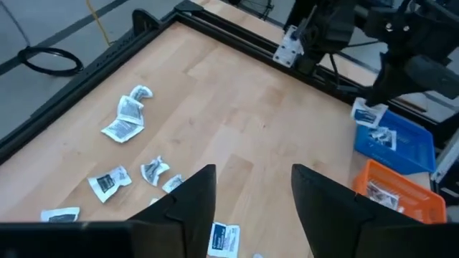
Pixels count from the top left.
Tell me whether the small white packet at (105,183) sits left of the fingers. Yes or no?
Yes
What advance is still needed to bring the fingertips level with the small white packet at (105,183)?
21.3cm
